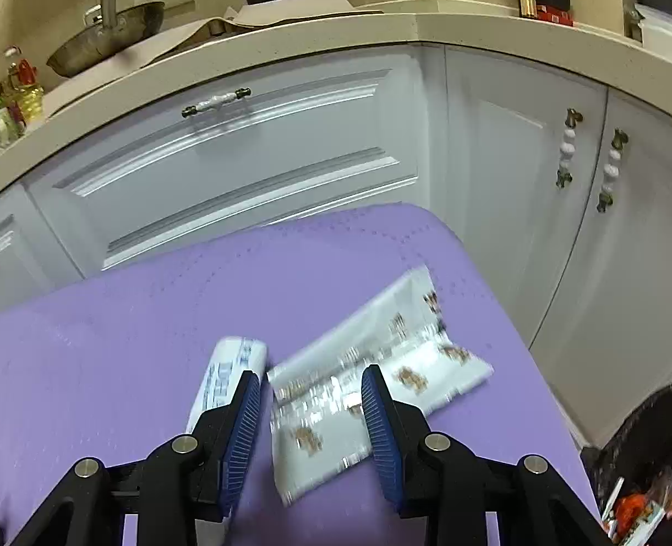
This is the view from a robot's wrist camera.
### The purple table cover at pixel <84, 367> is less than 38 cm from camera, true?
Yes

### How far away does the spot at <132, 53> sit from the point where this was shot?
~45.6 cm

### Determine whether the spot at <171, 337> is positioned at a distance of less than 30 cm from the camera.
Yes

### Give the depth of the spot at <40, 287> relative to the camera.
~50.4 cm

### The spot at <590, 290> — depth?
~42.0 cm

